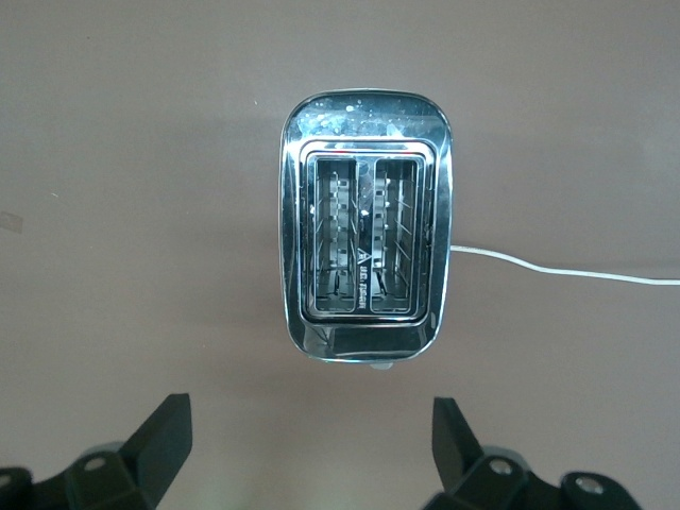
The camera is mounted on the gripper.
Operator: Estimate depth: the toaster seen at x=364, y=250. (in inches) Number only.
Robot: 14.6
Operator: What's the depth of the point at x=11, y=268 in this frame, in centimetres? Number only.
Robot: 55.5
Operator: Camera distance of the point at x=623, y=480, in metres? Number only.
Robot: 0.633
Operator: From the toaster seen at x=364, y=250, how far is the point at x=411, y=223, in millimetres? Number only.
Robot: 50
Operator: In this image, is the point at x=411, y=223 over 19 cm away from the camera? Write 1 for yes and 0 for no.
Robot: 1
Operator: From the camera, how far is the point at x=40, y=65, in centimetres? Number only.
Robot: 50.6
